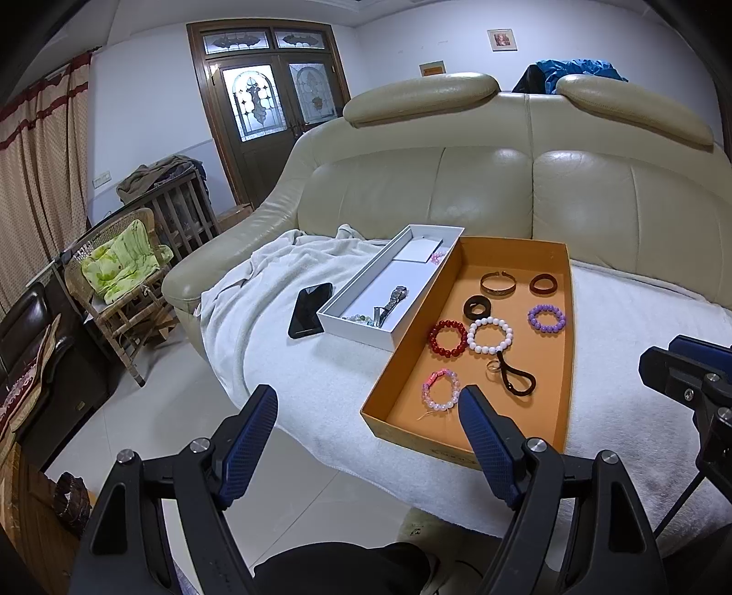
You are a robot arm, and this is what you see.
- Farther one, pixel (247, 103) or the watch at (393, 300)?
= pixel (247, 103)
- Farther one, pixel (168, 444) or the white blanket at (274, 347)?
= pixel (168, 444)
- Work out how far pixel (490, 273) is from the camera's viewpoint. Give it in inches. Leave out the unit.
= 17.7
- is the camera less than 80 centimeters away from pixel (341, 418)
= Yes.
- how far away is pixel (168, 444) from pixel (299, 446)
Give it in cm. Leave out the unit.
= 58.0
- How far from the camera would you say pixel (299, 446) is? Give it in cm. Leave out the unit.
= 79.1
